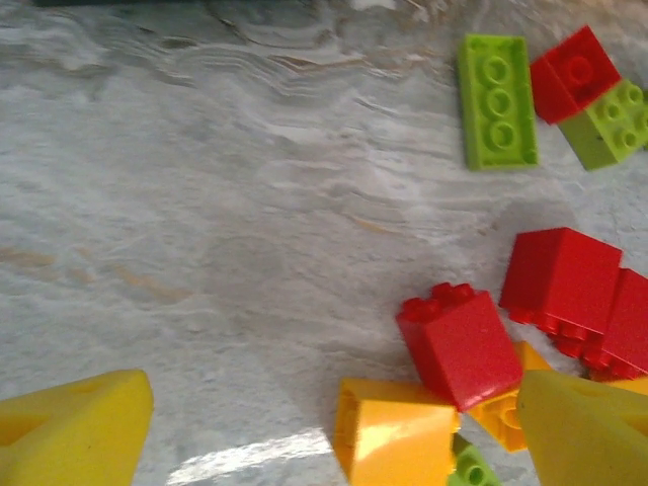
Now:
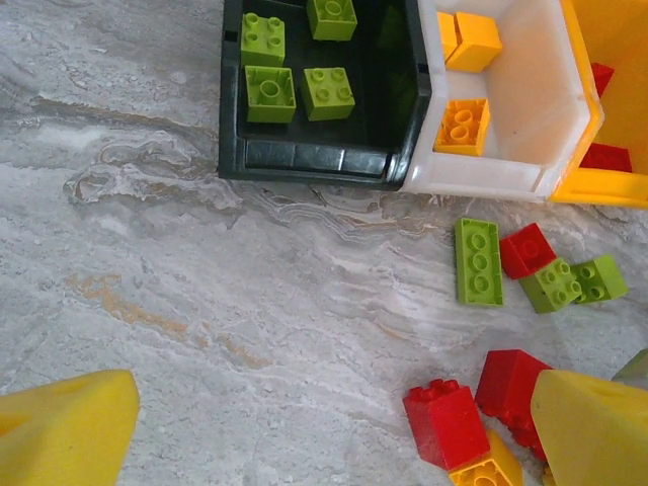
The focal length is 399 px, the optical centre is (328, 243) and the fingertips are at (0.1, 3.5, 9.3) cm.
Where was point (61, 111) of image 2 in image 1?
out of view
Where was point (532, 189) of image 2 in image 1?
out of view
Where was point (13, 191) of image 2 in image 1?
out of view
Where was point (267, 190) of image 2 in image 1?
[148, 30]
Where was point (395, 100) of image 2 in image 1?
out of view
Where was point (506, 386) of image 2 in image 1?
[546, 281]
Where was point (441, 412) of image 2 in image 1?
[450, 331]
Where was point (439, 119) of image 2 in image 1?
out of view
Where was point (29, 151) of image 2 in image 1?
out of view
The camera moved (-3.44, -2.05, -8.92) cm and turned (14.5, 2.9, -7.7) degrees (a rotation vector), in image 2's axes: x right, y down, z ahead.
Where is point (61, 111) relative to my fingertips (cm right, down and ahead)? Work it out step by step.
In image 1: out of view, so can't triangulate
Estimated depth ~ 24.9 cm
Right of the camera ~ -17.0 cm
Down from the camera ~ -8.3 cm
Offset = (right, down, depth) - fingertips = (-17.0, -8.3, 24.9) - (0.1, 3.5, 9.3) = (-17.1, -11.8, 15.6) cm
If I closed now, would that point be between the fingertips? no
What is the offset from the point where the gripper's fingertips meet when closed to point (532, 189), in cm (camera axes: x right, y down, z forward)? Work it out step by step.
In image 1: out of view, so can't triangulate
Estimated depth ~ 29.3 cm
Right of the camera = (x - centre x) * depth / focal length = (532 - 328) * 29.3 / 399 = 15.0 cm
Down from the camera = (y - centre y) * depth / focal length = (189 - 243) * 29.3 / 399 = -4.0 cm
Offset = (right, down, depth) - fingertips = (15.0, -4.0, 29.3) - (0.1, 3.5, 9.3) = (14.9, -7.5, 20.0) cm
If I closed now, would that point be between the fingertips? no
